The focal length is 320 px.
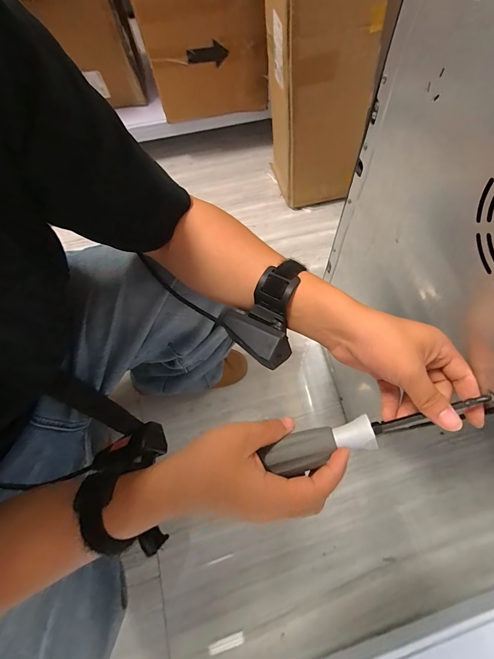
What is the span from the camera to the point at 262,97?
858 mm

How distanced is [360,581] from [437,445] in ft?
0.996

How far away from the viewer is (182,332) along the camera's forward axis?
0.453 metres

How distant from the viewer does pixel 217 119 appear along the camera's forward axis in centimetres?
90.3

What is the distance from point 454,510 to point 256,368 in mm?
511

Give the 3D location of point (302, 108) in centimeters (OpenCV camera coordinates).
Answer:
(13.5, -53.7, 72.0)

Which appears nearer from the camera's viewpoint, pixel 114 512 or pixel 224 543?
pixel 114 512

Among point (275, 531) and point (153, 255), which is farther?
point (275, 531)

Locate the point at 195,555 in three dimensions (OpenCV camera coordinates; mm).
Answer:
(-96, 438, 674)

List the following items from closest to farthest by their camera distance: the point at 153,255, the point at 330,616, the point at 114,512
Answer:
the point at 114,512 < the point at 153,255 < the point at 330,616

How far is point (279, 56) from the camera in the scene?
62.0 cm

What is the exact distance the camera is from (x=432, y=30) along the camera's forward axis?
211mm

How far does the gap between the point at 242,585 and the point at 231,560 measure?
43 mm

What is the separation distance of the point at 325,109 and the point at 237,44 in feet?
0.916

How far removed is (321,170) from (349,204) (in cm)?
55.0

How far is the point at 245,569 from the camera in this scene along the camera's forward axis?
0.652m

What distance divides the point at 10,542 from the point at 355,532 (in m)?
0.577

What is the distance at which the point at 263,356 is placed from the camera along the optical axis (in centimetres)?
28.5

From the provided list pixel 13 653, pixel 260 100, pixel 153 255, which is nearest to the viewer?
pixel 153 255

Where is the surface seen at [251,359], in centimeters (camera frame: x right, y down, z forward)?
(1.3, 7.1, 82.5)

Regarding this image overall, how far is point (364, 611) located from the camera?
0.615 m

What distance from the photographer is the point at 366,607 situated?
0.617 metres

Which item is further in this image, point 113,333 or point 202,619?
point 202,619
